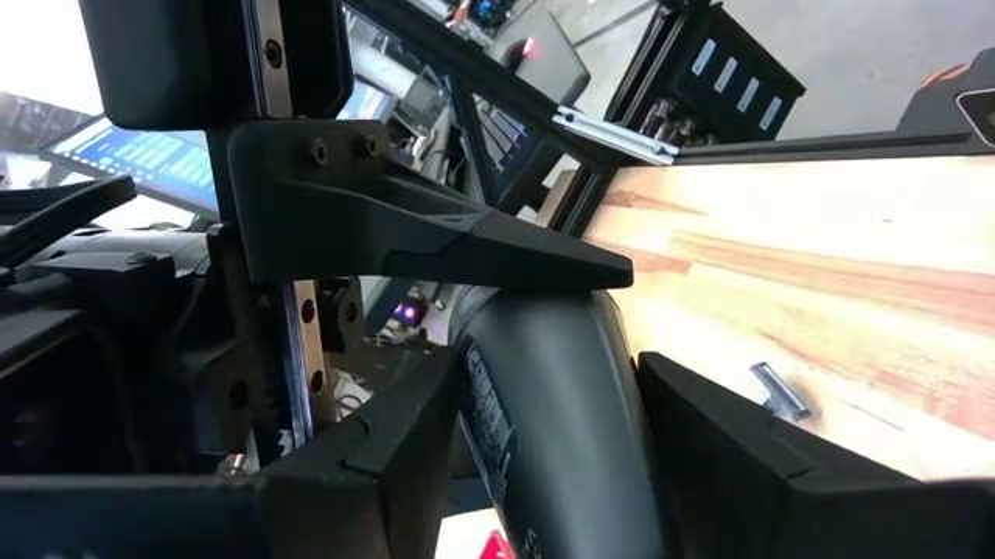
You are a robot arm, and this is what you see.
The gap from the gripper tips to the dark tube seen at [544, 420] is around 29 millimetres.
